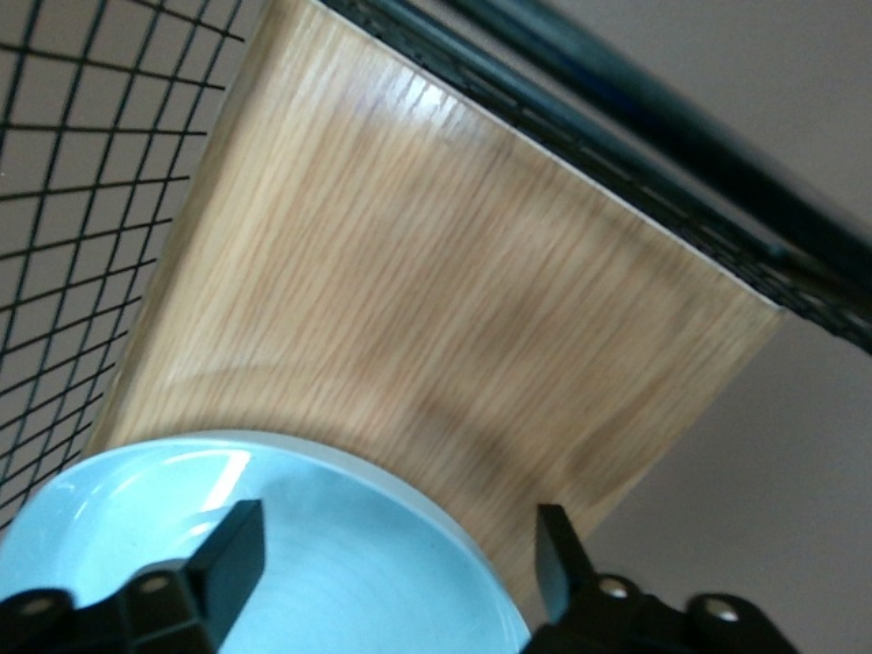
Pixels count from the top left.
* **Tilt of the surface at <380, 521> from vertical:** 86°
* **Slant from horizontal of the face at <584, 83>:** 26°
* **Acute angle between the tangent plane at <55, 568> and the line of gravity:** 62°
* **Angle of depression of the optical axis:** 72°
